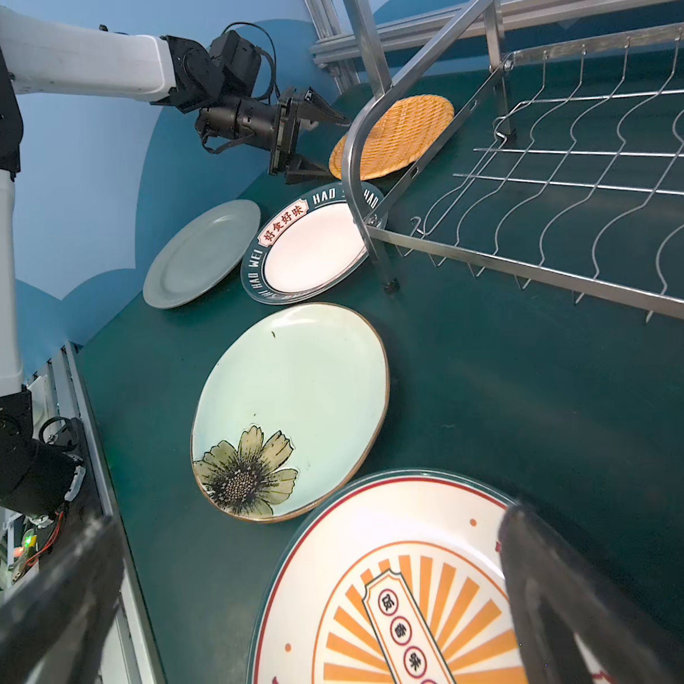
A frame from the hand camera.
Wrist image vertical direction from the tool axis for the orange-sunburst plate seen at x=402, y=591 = Down
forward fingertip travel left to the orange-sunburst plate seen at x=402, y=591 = 8 centimeters
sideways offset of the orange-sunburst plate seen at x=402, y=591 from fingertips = 6 centimeters right
